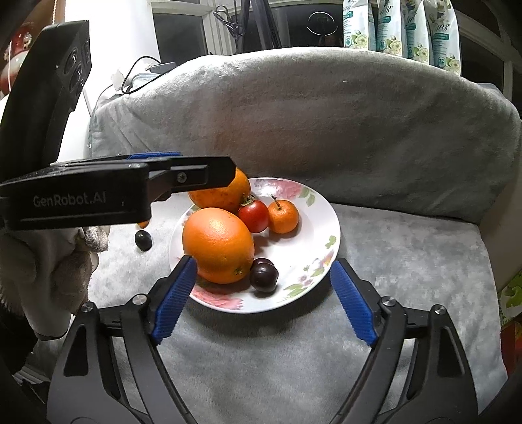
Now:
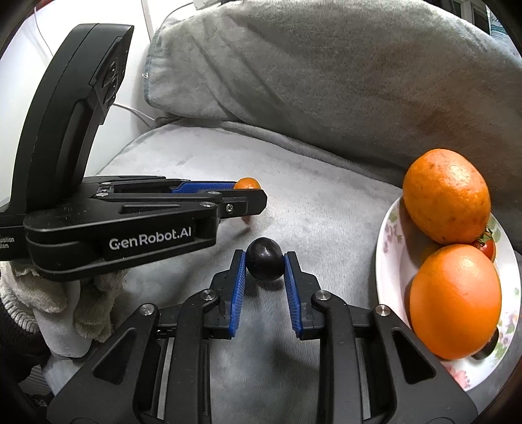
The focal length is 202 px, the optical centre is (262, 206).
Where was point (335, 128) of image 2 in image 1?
hidden
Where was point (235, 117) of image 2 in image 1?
hidden
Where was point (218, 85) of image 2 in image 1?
[130, 149]
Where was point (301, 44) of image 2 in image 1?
[154, 121]
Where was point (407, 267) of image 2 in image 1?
hidden
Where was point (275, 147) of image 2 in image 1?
hidden
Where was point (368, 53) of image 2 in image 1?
[178, 117]
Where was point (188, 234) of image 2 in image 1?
moved
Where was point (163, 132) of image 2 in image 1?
hidden
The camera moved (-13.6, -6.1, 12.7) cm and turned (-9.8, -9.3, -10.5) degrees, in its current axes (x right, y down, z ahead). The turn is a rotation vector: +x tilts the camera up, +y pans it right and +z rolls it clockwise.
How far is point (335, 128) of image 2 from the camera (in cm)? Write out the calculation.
In image 1: hidden, so can't triangulate
Estimated depth ≈ 18.5 cm
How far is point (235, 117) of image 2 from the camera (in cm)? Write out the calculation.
In image 1: hidden, so can't triangulate
Estimated depth ≈ 27.5 cm
